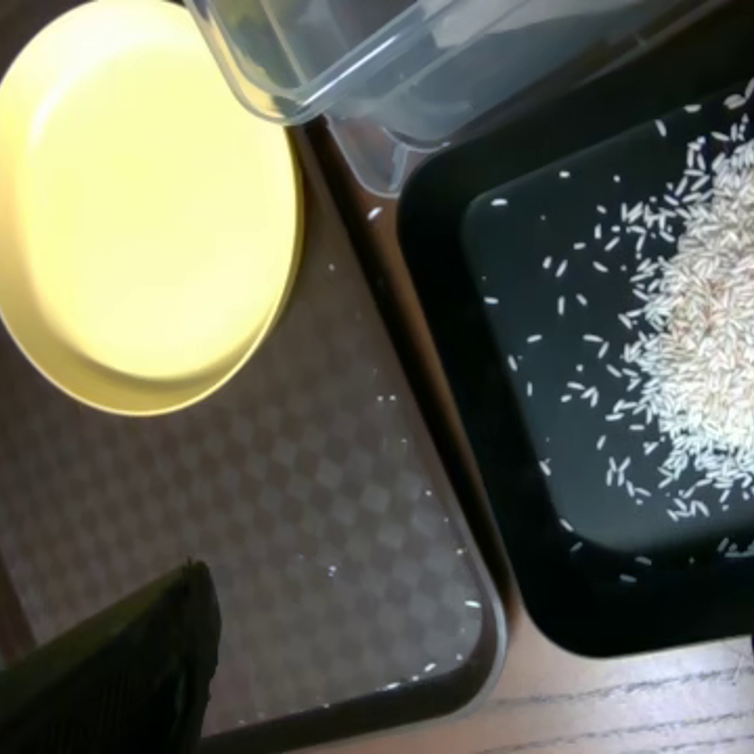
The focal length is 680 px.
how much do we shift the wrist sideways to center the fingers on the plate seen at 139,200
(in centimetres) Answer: left 16.3 centimetres
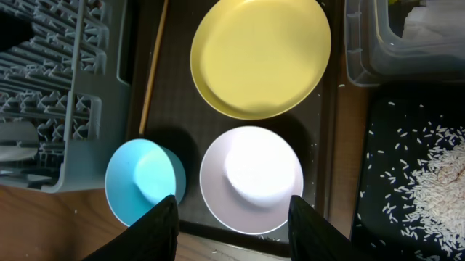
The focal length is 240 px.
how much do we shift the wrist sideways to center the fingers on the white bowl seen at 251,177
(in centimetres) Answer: right 2.5 centimetres
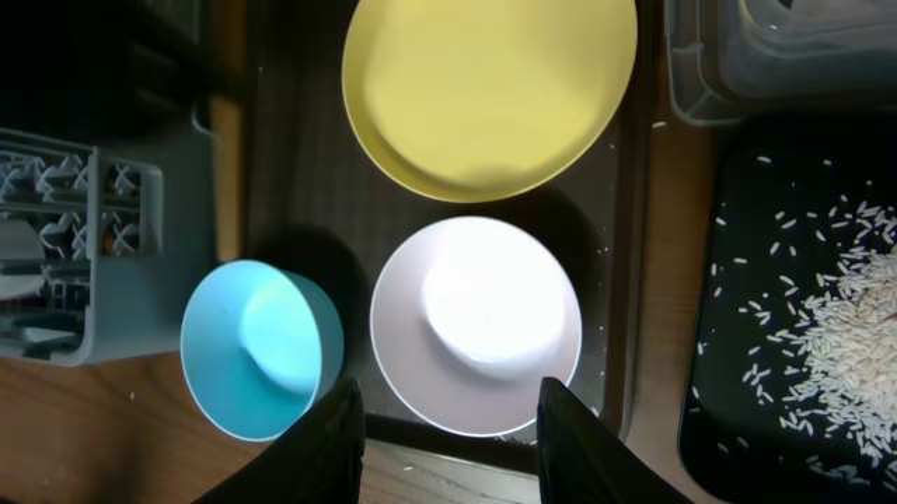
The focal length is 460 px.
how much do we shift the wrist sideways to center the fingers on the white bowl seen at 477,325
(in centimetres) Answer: right 2.0 centimetres
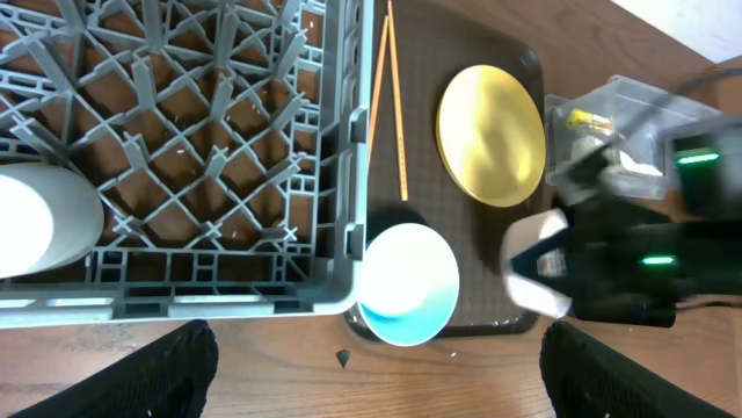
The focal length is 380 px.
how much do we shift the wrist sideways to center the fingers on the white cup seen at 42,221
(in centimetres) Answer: left 18.2 centimetres
